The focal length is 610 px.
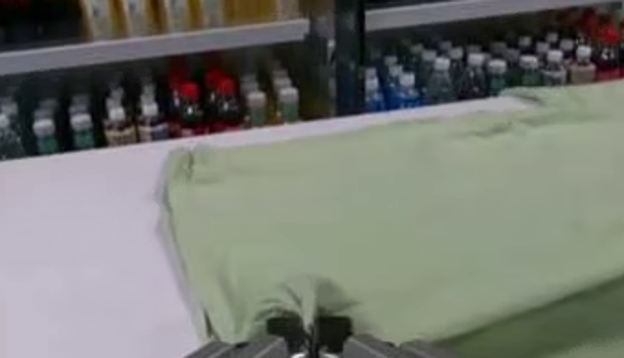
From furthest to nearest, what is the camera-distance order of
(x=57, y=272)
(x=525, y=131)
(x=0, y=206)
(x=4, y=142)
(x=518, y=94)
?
(x=4, y=142), (x=518, y=94), (x=525, y=131), (x=0, y=206), (x=57, y=272)

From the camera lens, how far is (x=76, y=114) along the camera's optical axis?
123.5 cm

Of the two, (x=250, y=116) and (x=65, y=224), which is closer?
(x=65, y=224)

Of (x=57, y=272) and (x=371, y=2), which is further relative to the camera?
(x=371, y=2)

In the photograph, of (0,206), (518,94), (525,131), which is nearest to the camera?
(0,206)

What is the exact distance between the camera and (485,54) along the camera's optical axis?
59.50 inches

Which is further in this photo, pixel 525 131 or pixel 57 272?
pixel 525 131

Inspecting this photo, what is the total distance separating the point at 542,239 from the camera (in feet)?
1.192

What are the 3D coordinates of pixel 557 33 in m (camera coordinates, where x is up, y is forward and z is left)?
(0.359, 1.543, -0.604)

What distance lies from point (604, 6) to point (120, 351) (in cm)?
165.0

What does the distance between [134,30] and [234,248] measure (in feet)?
2.983

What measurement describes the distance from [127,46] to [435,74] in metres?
0.663

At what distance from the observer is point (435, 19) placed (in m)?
1.300

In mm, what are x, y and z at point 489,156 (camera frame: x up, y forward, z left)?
(17, 468, -133)

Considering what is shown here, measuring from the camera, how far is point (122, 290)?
33.7 cm

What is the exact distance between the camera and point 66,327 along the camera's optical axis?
0.311 metres

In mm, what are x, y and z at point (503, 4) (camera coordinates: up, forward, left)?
(370, 1315, -404)

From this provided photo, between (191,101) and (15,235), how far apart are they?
2.888ft

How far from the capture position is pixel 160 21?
1176 mm

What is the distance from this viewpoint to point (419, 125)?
1.684ft

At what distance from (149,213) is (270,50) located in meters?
1.087

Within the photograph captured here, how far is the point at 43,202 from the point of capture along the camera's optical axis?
1.391 ft

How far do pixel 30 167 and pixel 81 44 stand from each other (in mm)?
718
